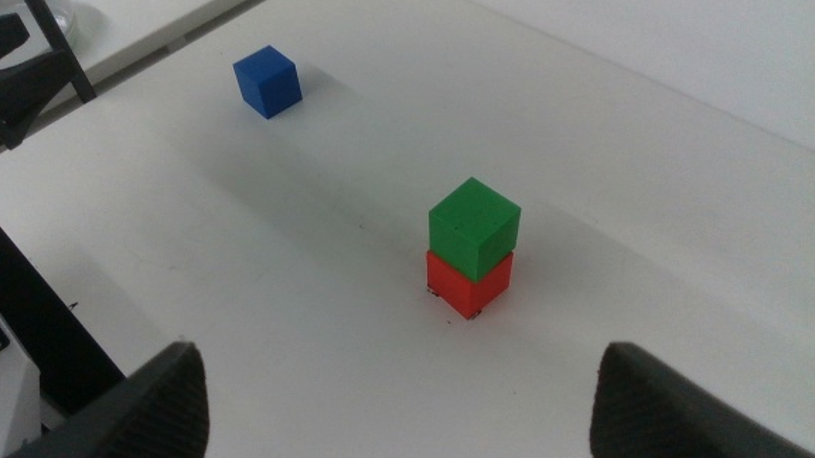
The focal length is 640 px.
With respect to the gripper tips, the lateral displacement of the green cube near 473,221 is 70 mm right.
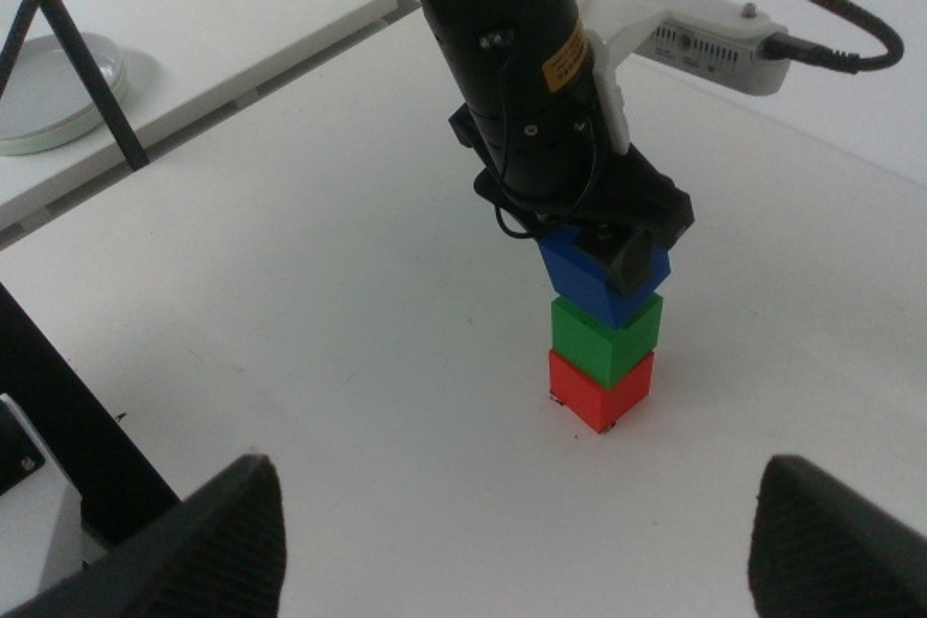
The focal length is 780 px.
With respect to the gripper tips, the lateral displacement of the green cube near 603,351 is 68 mm right.
